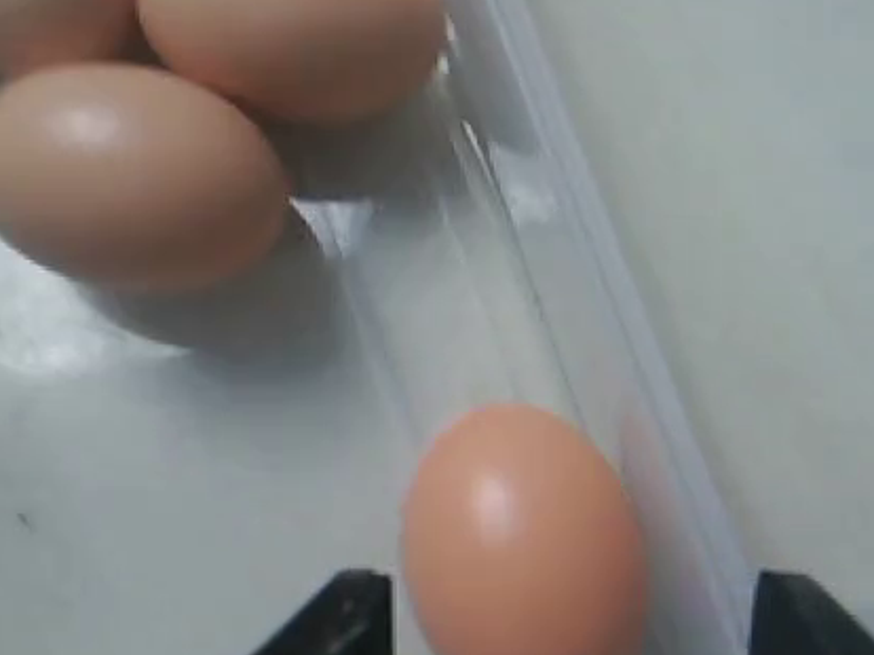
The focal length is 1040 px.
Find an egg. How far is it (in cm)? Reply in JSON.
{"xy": [125, 178], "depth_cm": 17.7}
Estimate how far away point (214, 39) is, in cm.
18.9
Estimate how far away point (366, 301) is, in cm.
22.0
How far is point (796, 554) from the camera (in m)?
0.220
